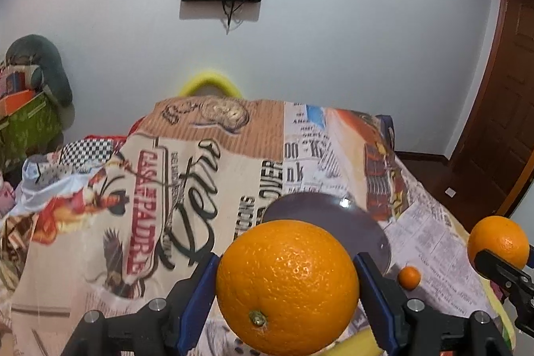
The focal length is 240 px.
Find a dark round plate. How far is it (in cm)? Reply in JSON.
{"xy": [352, 226], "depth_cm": 38.2}
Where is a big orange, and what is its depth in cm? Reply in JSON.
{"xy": [288, 289], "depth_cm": 8.3}
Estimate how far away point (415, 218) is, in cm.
42.6
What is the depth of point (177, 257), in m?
0.281
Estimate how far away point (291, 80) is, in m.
1.312
